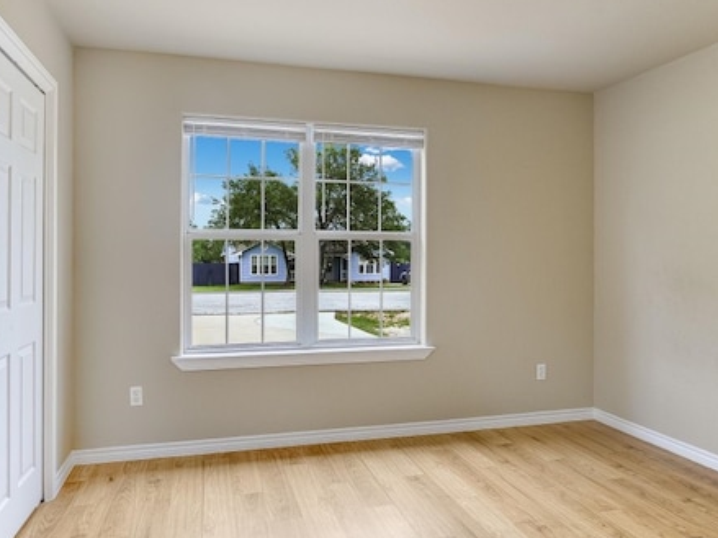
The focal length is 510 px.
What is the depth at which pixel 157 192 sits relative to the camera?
3.16 metres

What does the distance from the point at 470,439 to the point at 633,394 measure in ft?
4.02

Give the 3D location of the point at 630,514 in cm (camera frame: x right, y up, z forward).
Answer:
(133, -120, 258)

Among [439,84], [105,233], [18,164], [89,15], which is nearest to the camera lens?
[18,164]

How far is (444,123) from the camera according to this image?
12.1 feet

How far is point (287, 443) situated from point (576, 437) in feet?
6.63

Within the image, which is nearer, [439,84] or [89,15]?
[89,15]

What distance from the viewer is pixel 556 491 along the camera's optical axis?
2824mm

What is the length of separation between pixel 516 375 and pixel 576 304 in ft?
2.42

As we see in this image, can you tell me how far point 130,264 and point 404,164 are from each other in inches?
78.6

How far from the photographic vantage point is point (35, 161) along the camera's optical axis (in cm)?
238

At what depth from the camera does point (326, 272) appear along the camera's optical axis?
11.7ft

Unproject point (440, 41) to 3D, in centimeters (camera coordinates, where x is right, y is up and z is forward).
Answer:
(48, 136, 300)

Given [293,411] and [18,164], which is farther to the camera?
[293,411]

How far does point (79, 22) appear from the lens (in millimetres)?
2677

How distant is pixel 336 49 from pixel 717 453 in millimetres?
3343

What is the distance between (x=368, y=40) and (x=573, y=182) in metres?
2.03

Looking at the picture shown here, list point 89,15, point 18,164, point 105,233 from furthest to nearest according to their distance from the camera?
1. point 105,233
2. point 89,15
3. point 18,164

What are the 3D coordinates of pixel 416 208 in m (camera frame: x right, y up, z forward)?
(0.42, 0.45, 3.73)

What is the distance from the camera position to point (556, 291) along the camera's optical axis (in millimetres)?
3969

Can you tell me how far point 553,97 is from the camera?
3923 mm

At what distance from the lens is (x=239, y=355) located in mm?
3284

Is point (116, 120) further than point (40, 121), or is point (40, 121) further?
point (116, 120)
